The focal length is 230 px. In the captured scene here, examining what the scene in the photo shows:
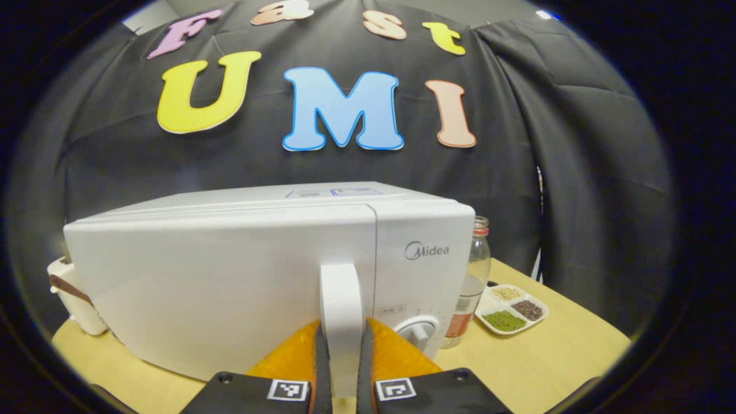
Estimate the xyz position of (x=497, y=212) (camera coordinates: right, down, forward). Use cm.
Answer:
(51.7, 1.7, 78.0)

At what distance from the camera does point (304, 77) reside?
567 millimetres

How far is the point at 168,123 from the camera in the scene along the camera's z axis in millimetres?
411

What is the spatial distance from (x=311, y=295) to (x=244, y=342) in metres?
0.09

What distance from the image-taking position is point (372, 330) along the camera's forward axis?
0.389 ft

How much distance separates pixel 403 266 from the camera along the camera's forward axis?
151 mm

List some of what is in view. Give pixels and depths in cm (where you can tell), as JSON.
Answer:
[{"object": "light wooden table", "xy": [551, 376]}, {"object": "clear bottle", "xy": [474, 278]}, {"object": "upright white door handle", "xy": [341, 313], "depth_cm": 10.9}, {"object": "white microwave oven", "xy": [223, 271], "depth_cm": 11.9}, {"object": "round dial", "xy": [418, 331], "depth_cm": 16.1}]

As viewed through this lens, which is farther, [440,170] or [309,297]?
[440,170]

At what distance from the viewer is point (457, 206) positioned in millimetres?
164

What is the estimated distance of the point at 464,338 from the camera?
311mm

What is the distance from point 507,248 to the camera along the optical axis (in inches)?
31.26

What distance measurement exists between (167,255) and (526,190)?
1090 millimetres

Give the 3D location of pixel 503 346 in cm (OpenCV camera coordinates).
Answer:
(25.7, 27.3, 26.7)

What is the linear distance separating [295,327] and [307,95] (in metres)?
0.66

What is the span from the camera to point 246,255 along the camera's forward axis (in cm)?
12.2

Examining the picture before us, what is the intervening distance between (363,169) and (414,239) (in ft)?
1.74

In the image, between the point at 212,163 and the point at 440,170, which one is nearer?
the point at 212,163

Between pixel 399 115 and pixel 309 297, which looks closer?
pixel 309 297
